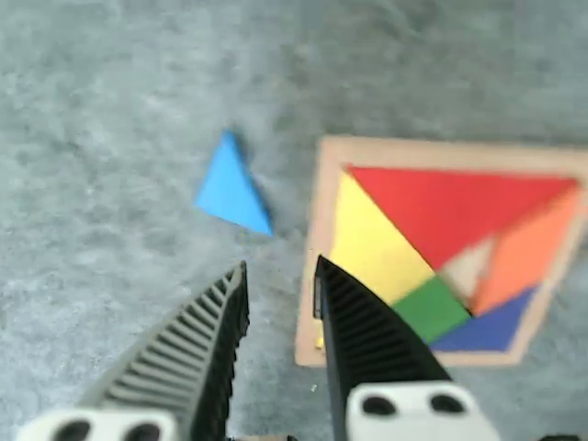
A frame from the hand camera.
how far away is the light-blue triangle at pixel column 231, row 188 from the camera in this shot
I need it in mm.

171

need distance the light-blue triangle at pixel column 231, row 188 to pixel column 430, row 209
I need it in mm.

83

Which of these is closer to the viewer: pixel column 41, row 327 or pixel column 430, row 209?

pixel column 430, row 209

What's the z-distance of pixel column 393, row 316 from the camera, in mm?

101

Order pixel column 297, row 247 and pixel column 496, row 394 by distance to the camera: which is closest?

pixel column 297, row 247

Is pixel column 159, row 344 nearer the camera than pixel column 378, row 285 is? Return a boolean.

True

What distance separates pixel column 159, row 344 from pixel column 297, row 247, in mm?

105

